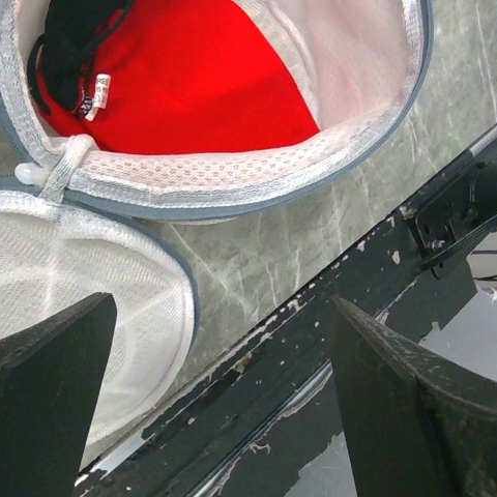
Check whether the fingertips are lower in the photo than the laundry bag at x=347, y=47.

Yes.

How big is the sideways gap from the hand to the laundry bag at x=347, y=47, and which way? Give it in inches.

2.4in to the right, roughly.

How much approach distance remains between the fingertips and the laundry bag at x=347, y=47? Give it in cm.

Roughly 14.9cm.

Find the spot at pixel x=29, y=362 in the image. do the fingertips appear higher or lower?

In the image, the fingertips appear higher than the spot at pixel x=29, y=362.

